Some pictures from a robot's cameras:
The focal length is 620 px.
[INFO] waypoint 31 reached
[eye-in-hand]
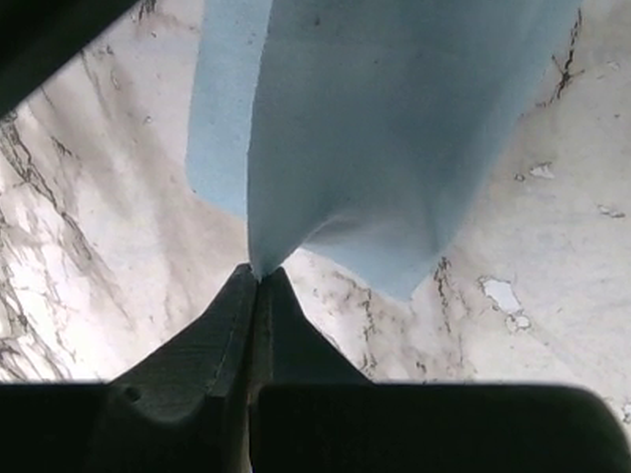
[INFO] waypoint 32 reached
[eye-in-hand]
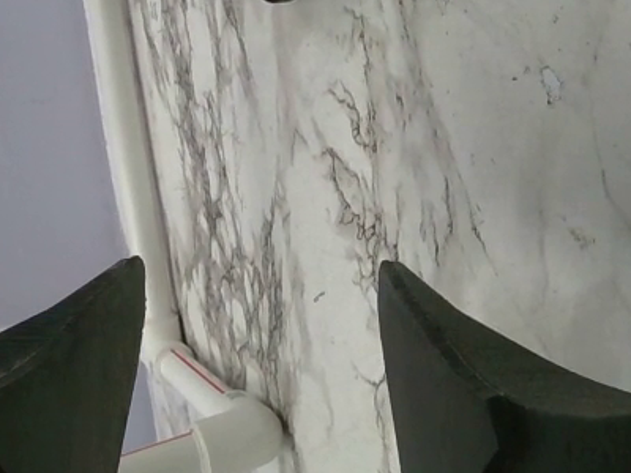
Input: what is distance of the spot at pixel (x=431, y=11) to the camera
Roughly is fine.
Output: 18 centimetres.
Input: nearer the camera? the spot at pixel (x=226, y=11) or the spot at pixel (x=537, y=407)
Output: The spot at pixel (x=537, y=407).
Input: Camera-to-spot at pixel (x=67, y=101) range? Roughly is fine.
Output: 66 centimetres.
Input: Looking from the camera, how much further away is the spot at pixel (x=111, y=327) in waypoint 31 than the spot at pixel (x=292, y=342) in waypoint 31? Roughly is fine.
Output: 15 centimetres.
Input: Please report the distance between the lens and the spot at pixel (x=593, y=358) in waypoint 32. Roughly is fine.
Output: 16 centimetres.
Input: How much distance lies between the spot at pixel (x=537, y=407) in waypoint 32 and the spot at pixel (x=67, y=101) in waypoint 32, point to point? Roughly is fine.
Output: 68 centimetres.
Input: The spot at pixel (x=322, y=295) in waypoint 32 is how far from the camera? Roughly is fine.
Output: 28 centimetres.
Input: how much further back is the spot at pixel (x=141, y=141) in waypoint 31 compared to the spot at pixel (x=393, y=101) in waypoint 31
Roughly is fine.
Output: 4 centimetres.
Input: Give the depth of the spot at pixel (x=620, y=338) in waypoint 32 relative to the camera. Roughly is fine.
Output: 15 centimetres.
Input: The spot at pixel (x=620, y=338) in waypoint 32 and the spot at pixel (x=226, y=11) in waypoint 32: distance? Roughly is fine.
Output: 24 centimetres.
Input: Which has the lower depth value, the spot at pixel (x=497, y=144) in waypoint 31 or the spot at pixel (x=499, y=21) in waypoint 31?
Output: The spot at pixel (x=499, y=21) in waypoint 31.
